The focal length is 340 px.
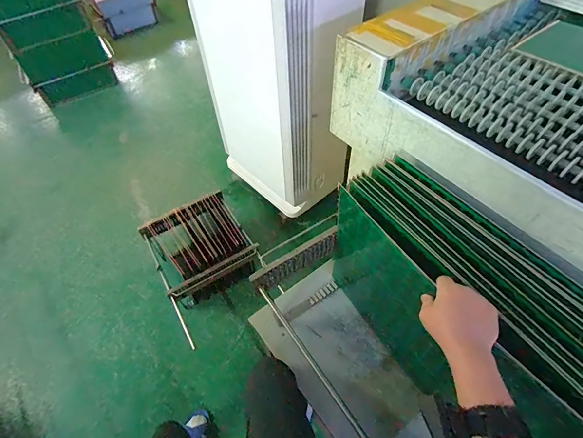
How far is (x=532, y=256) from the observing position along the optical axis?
603mm

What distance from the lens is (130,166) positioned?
227.7 centimetres

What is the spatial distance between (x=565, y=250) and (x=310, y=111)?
0.96 m

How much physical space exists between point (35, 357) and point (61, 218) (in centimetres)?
90.4

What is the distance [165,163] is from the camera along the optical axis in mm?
2250

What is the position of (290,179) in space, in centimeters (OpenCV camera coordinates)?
(-0.7, -18.8, 159.3)

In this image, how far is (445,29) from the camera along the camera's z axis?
767mm

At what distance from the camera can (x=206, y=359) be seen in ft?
4.67

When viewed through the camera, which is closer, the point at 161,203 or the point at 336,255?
the point at 336,255

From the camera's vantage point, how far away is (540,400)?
2.049ft

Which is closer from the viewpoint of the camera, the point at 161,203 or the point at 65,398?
the point at 65,398

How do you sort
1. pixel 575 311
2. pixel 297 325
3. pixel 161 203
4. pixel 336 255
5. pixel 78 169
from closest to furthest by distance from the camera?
pixel 575 311 → pixel 297 325 → pixel 336 255 → pixel 161 203 → pixel 78 169

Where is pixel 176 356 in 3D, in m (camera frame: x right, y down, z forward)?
(-0.503, 0.595, 1.440)

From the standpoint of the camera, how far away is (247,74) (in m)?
1.67

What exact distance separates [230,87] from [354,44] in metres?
1.11

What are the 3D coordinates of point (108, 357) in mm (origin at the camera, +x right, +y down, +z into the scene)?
(-810, 613, 1457)

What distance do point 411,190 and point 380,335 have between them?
0.43 metres

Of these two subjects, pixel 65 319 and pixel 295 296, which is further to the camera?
pixel 65 319

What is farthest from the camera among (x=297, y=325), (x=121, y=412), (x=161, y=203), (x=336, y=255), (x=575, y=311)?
(x=161, y=203)

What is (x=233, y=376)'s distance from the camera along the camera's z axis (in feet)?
4.51

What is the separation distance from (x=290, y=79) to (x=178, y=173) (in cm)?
128.5

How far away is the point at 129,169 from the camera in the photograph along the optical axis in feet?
7.45

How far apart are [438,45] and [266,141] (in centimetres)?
113.9
